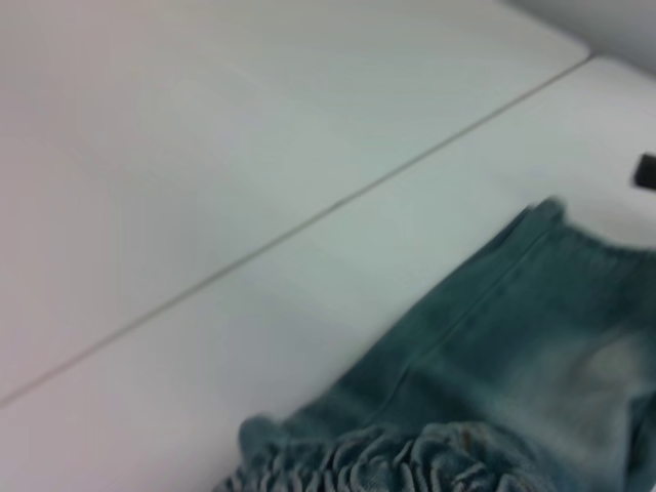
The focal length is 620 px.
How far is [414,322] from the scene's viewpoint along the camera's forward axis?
0.456 meters

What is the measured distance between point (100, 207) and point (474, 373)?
0.318 metres

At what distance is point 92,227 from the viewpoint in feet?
1.624

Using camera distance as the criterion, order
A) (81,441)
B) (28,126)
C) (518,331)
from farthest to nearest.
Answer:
(28,126) → (518,331) → (81,441)

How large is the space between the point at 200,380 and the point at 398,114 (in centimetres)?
36.8

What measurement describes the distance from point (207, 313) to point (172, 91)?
28.4 cm

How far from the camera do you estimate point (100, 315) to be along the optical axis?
43.9 cm

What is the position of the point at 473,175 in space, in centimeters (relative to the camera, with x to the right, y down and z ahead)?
(14.4, -7.0, 59.4)

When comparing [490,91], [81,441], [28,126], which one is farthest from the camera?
[490,91]

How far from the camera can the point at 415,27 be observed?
789 millimetres

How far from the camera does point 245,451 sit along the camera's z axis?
372 millimetres

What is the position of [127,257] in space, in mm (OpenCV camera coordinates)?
(-147, 7, 477)

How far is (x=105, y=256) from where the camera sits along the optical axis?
476mm

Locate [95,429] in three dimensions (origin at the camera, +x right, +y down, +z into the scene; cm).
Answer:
(-13.6, 11.0, 38.2)

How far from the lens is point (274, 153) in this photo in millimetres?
585

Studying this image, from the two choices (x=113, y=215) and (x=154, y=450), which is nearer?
(x=154, y=450)

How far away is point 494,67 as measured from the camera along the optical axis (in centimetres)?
74.2

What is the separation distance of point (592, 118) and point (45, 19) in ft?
2.010

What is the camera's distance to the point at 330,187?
56.0 cm

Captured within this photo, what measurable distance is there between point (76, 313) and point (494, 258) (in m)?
0.324

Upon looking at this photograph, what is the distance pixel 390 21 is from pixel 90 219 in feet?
1.575

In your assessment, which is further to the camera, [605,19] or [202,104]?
[605,19]

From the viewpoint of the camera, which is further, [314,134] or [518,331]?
[314,134]
